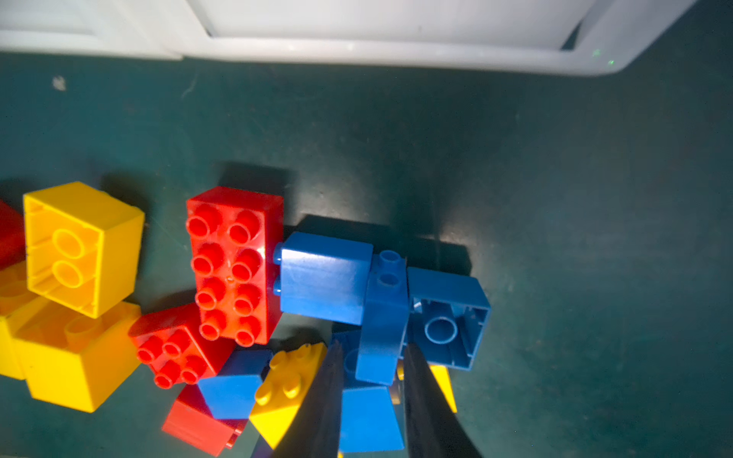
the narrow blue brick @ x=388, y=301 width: 0.017 metres
